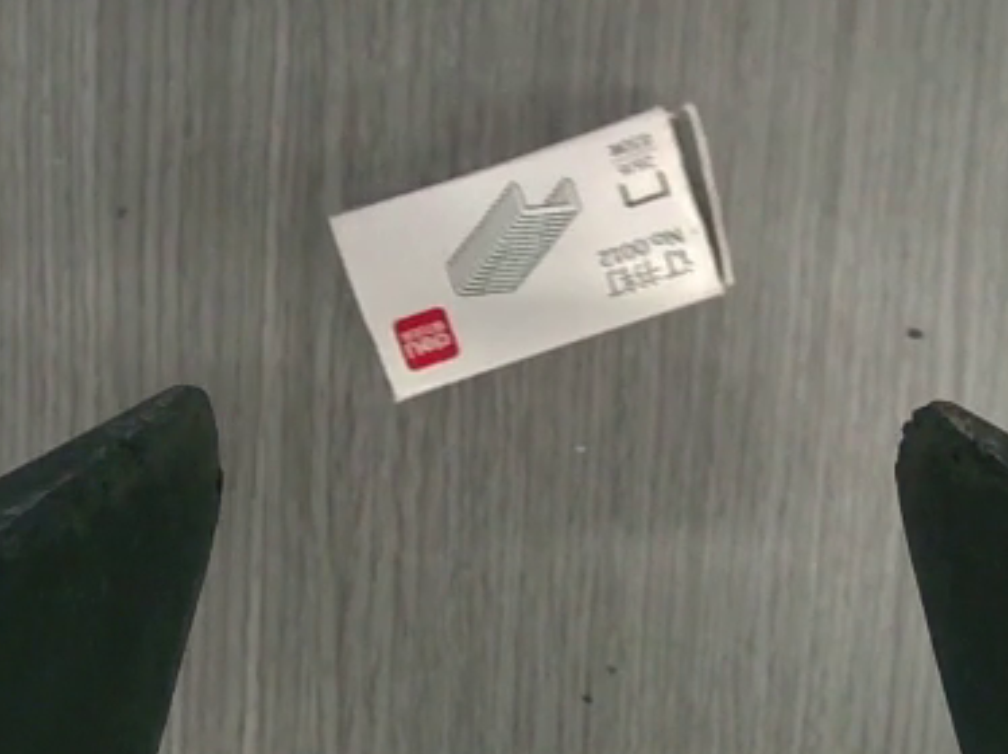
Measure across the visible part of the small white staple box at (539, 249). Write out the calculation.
Real span ≈ 2.9 cm
Opposite edges: (511, 162), (570, 343)
Apparent span = √((570 − 511)² + (343 − 162)²) = 190 px
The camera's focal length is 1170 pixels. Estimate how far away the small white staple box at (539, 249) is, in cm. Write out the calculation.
Depth = focal length × real span / apparent span = 1170 × 2.9 / 190 = 17.9 cm
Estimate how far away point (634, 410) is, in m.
0.200
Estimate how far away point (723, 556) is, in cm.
20.4
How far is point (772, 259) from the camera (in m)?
0.197
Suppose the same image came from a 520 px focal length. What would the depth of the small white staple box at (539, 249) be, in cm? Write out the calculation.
Depth = focal length × real span / apparent span = 520 × 2.9 / 190 = 7.9 cm
